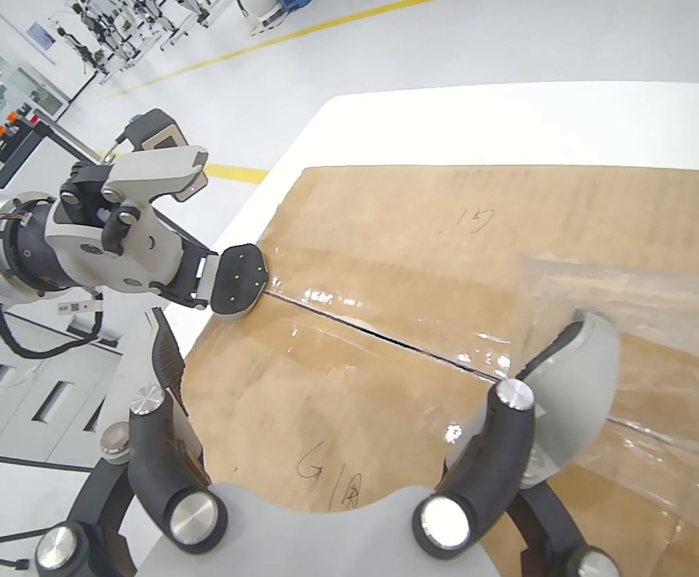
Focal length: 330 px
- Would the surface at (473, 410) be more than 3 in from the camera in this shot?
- yes
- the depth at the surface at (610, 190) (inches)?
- 6.2 in
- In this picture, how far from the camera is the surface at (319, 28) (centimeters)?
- 247.1 cm
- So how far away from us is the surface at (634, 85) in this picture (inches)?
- 14.4 in
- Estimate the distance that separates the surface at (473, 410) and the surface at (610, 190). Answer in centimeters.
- 12.1 cm
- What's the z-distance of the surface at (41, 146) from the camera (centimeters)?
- 58.0 cm
